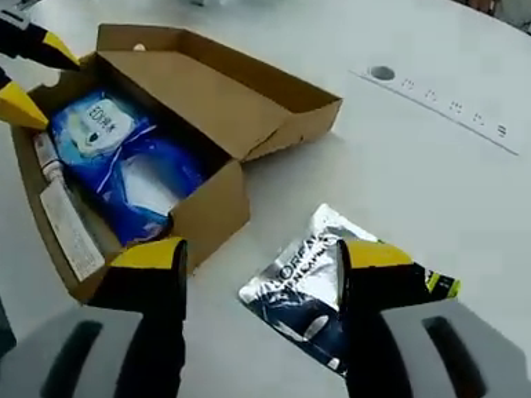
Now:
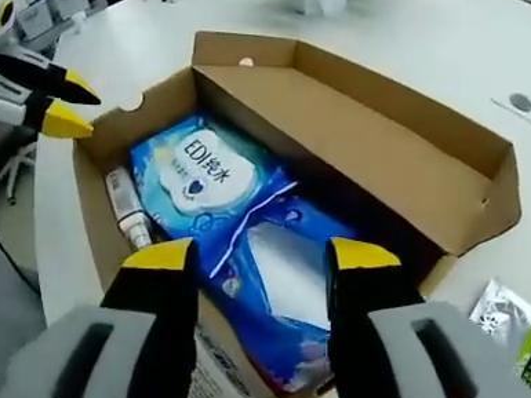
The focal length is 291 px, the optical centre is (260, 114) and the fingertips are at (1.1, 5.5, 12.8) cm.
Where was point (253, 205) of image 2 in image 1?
[125, 141]
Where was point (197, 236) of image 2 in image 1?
[93, 168]
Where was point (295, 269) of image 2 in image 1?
[148, 180]
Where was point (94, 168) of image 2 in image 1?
[26, 136]
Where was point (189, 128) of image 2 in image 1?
[94, 99]
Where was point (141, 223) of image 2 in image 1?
[57, 168]
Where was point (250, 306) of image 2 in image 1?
[115, 204]
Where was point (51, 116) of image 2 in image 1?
[1, 99]
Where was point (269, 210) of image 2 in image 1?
[137, 145]
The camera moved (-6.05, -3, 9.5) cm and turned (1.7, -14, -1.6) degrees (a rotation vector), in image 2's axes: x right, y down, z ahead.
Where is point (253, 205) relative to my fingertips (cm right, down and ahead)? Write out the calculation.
In image 1: (125, 141)
Lens distortion: significant, but it mostly cancels in the depth
Without the rotation = (125, 141) rotated by (-1.7, 14, 1.6) degrees = (203, 145)
Shift in y = 145 - 205 = -60 px
Pixels from centre = 145 - 114 = 31 px
Depth = (focal length * move down - pixels from centre * move ahead) / shift = (291 * (-3) - 31 * 9.5) / (-60) = (-873 - 294.5) / (-60) = -1167.5 / (-60) = 19.5 cm
Right of the camera: about -0.5 cm
Down from the camera: about 6.3 cm
Offset = (right, down, depth) - fingertips = (-0.5, 6.3, 19.5) - (1.1, 5.5, 12.8) = (-1.6, 0.8, 6.7) cm
Between the fingers? no
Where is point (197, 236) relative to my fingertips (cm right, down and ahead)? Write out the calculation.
In image 1: (93, 168)
Lens distortion: significant, but it mostly cancels in the depth
Without the rotation = (93, 168) rotated by (-1.7, 14, 1.6) degrees = (175, 168)
Shift in y = 168 - 236 = -68 px
Pixels from centre = 168 - 114 = 54 px
Depth = (focal length * move down - pixels from centre * move ahead) / shift = (291 * (-3) - 54 * 9.5) / (-68) = (-873 - 513) / (-68) = -1386 / (-68) = 20.4 cm
Right of the camera: about -4.7 cm
Down from the camera: about 9.2 cm
Offset = (right, down, depth) - fingertips = (-4.7, 9.2, 20.4) - (1.1, 5.5, 12.8) = (-5.8, 3.7, 7.6) cm
Between the fingers? no
